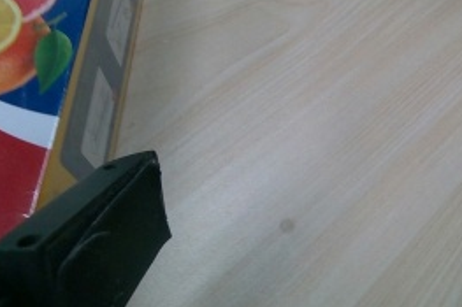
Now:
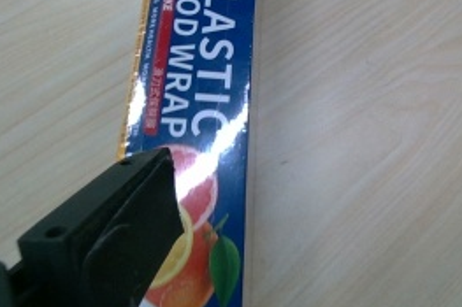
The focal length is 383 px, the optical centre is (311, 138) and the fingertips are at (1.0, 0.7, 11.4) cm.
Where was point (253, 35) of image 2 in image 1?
out of view
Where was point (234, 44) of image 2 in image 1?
out of view
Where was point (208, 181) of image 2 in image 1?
out of view
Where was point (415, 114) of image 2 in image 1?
[304, 9]
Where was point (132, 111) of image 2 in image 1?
out of view
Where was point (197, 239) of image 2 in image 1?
[25, 30]
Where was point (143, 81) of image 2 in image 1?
out of view
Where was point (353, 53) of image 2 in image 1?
out of view
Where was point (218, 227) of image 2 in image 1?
[52, 22]
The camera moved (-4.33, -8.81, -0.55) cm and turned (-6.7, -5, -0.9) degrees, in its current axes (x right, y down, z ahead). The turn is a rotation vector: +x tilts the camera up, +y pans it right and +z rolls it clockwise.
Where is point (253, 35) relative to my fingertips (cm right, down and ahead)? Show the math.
In image 1: out of view, so can't triangulate
Estimated depth ~ 16.7 cm
Right of the camera = (x - centre x) * depth / focal length = (253 - 311) * 16.7 / 383 = -2.5 cm
Down from the camera = (y - centre y) * depth / focal length = (35 - 138) * 16.7 / 383 = -4.5 cm
From the fingertips = (right, down, depth) - fingertips = (-2.5, -4.5, 16.7) - (1.0, 0.7, 11.4) = (-3.5, -5.2, 5.3) cm
Between the fingers? no
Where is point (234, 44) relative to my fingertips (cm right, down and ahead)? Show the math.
In image 1: out of view, so can't triangulate
Estimated depth ~ 16.3 cm
Right of the camera = (x - centre x) * depth / focal length = (234 - 311) * 16.3 / 383 = -3.3 cm
Down from the camera = (y - centre y) * depth / focal length = (44 - 138) * 16.3 / 383 = -4.0 cm
From the fingertips = (right, down, depth) - fingertips = (-3.3, -4.0, 16.3) - (1.0, 0.7, 11.4) = (-4.3, -4.7, 4.9) cm
Between the fingers? no
